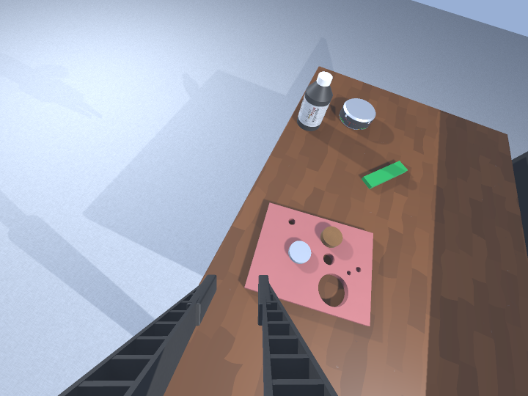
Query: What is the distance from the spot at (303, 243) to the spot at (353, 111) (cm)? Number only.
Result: 37
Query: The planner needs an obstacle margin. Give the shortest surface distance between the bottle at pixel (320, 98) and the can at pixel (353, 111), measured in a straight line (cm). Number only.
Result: 6
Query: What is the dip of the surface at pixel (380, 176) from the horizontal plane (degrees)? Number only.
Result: 0
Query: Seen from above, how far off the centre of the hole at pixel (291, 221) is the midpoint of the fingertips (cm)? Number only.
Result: 16
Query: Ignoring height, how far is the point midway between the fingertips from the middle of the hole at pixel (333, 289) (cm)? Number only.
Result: 16
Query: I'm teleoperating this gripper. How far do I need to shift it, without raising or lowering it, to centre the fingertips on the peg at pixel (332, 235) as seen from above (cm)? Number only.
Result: 19
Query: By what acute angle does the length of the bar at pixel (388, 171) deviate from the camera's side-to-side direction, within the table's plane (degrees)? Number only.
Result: 27
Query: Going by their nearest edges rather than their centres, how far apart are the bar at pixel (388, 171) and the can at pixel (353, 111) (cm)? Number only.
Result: 12
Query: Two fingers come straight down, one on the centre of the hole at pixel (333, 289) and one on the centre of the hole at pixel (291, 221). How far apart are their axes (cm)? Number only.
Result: 14
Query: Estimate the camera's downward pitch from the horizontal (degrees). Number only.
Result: 63
